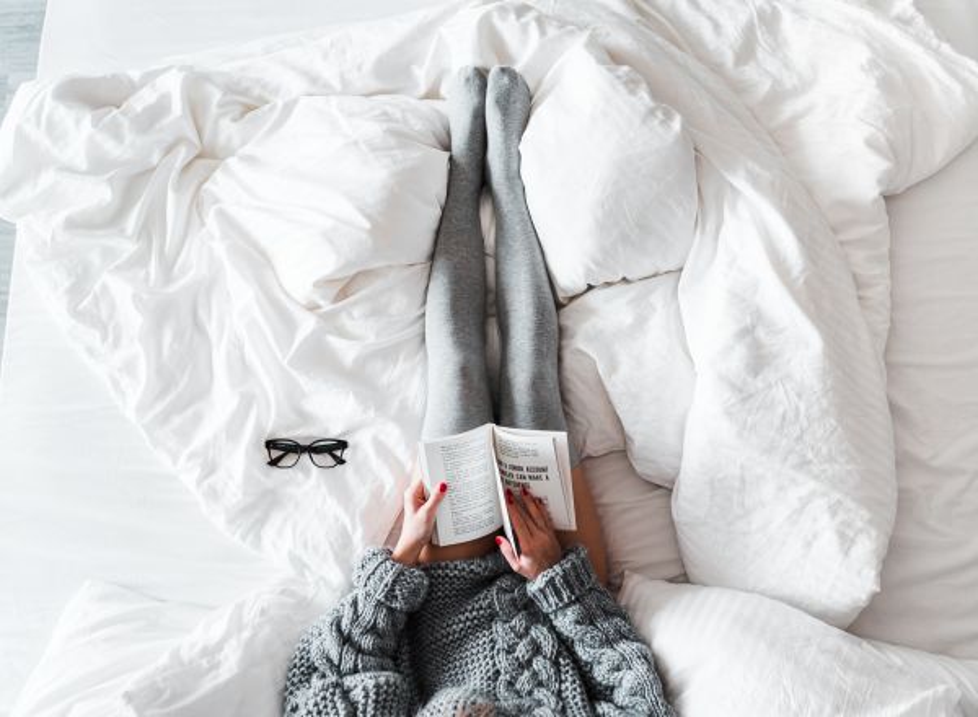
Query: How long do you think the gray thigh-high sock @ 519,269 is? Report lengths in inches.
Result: 28.0
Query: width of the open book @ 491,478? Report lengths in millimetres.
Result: 238
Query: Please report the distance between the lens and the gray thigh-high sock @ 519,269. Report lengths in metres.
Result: 2.367
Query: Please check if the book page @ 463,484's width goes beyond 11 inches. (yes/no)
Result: No.
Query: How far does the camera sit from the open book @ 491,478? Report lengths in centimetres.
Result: 224.1
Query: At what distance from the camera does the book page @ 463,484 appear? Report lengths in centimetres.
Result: 222.0
